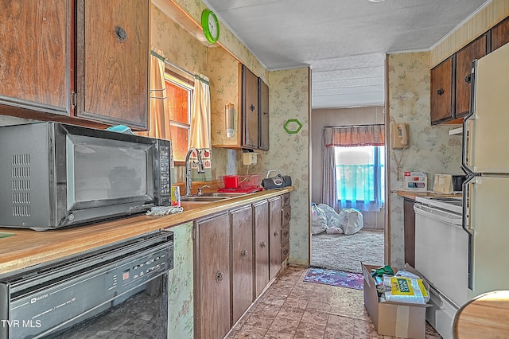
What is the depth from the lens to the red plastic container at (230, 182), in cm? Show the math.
Edges: (223, 181), (238, 181)
Actual size parallel to the image plane ≈ 15.1 cm
Size in the image = 238 - 223 = 15 px
Focal length ≈ 300 px
Depth = focal length × actual size / size in the image = 300 × 15.1 / 15 = 302.0 cm
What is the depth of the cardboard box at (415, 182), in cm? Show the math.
Edges: (403, 181), (427, 181)
Actual size parallel to the image plane ≈ 25.6 cm
Size in the image = 427 - 403 = 24 px
Depth = focal length × actual size / size in the image = 300 × 25.6 / 24 = 320.0 cm
